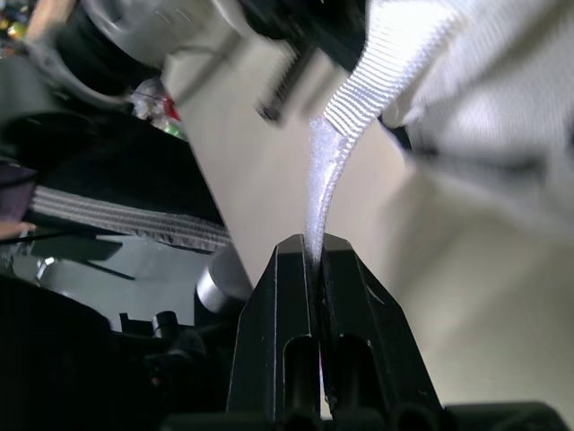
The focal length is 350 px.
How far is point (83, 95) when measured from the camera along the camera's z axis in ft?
0.794

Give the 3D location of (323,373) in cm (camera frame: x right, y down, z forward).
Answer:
(0.7, 2.9, 6.5)

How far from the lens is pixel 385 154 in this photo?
14.5cm

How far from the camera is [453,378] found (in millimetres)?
107

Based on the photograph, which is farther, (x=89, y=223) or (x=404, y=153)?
(x=89, y=223)

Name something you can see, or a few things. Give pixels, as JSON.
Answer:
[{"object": "white strap", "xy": [332, 153]}]

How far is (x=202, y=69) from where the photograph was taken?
0.299 meters

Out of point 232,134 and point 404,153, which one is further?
point 232,134

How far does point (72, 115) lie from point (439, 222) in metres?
0.250

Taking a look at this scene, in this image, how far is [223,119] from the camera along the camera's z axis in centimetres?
25.5

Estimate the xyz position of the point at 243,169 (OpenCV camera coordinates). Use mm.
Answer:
(-28, -30, 224)

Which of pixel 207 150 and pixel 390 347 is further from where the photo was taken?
pixel 207 150

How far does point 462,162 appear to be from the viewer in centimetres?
11.6

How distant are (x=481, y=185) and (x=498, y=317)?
1.59 inches

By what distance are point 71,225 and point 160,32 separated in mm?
590

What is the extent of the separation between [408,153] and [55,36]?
0.236 meters

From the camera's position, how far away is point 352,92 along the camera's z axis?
0.077 meters

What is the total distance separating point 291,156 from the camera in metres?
0.192
